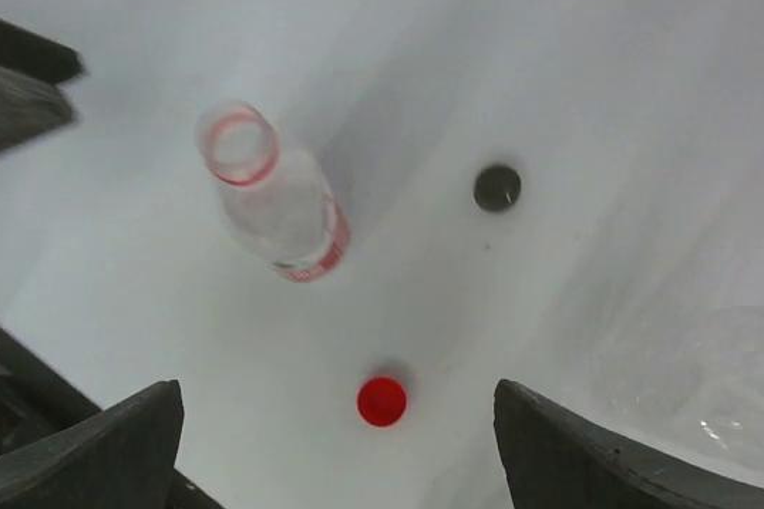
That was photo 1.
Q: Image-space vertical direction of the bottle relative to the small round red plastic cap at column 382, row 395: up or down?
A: Up.
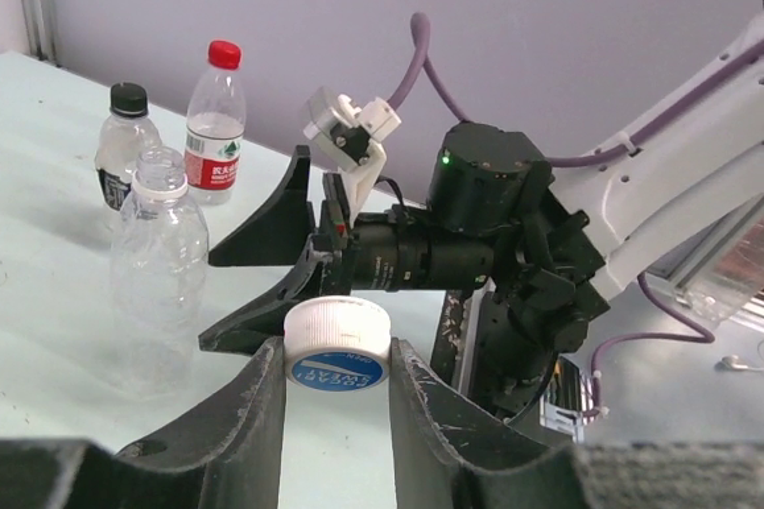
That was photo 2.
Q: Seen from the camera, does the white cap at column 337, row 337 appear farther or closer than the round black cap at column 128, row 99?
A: Closer.
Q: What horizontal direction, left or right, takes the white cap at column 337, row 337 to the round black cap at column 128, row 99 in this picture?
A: Left.
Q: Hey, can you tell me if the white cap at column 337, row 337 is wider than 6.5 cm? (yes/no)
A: No.
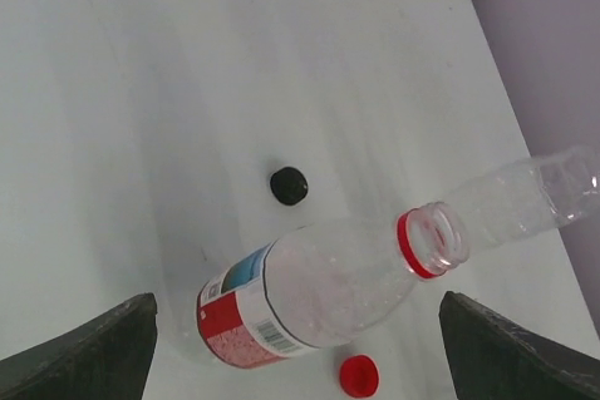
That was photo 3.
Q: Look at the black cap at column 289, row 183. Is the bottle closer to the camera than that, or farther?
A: Closer.
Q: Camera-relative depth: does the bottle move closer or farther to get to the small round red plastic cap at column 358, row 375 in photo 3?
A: Farther.
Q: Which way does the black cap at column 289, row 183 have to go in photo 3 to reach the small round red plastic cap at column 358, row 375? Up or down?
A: Down.
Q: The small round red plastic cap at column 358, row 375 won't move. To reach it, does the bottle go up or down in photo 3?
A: Down.
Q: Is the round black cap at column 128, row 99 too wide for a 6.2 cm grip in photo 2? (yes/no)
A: No.
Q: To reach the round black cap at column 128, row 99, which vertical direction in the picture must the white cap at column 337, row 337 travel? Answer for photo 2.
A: Up.
